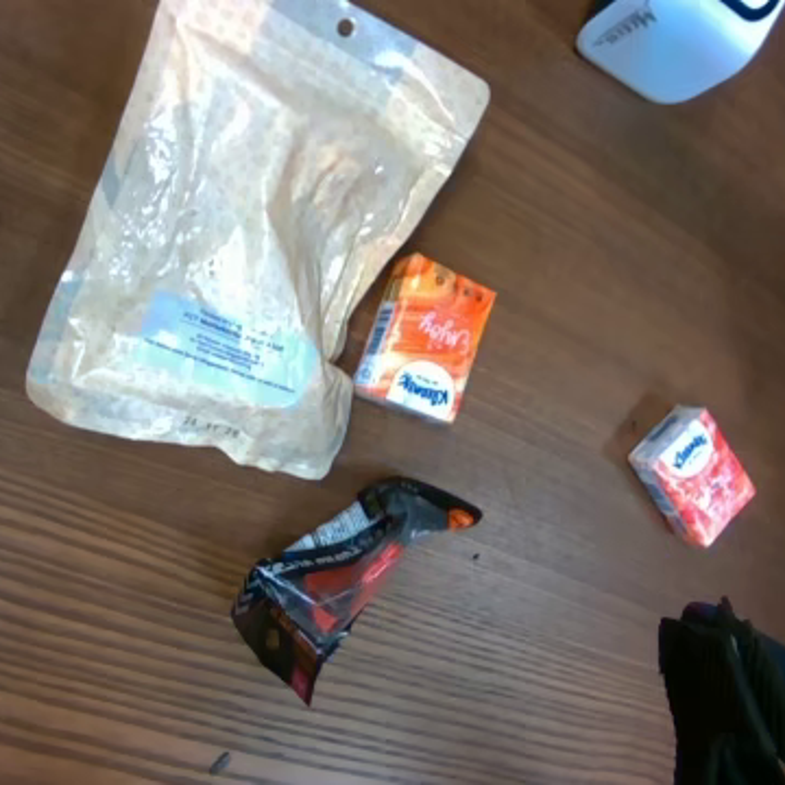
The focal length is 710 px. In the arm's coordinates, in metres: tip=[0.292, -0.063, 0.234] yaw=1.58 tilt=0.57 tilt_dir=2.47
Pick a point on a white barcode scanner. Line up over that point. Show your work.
White barcode scanner: pixel (672, 44)
Where the gripper would land: (114, 451)
Offset right in the picture ≈ 0.292 m
Offset up in the picture ≈ 0.221 m
Picture right, in the arm's axes = (cos(yaw), sin(yaw)) = (cos(1.58), sin(1.58)) = (-0.009, 1.000)
Picture up, in the arm's axes = (-sin(yaw), cos(yaw)) = (-1.000, -0.009)
Move = offset right × picture right + offset up × picture up = 0.292 × (-0.009, 1.000) + 0.221 × (-1.000, -0.009) = (-0.224, 0.290) m
Target = tip + move = (0.292, -0.063) + (-0.224, 0.290) = (0.068, 0.227) m
Length of the move = √((-0.224)² + 0.290²) = 0.366 m
Lined up before the move (within 0.02 m)? 0.366 ≥ 0.02, so no
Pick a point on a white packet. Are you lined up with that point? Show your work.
White packet: pixel (299, 118)
Where the gripper would land: (114, 451)
Offset right in the picture ≈ 0.078 m
Offset up in the picture ≈ 0.153 m
Picture right, in the arm's axes = (cos(yaw), sin(yaw)) = (cos(1.58), sin(1.58)) = (-0.009, 1.000)
Picture up, in the arm's axes = (-sin(yaw), cos(yaw)) = (-1.000, -0.009)
Move = offset right × picture right + offset up × picture up = 0.078 × (-0.009, 1.000) + 0.153 × (-1.000, -0.009) = (-0.154, 0.077) m
Target = tip + move = (0.292, -0.063) + (-0.154, 0.077) = (0.138, 0.014) m
Length of the move = √((-0.154)² + 0.077²) = 0.172 m
Lined up (within 0.02 m)? 0.172 ≥ 0.02, so no
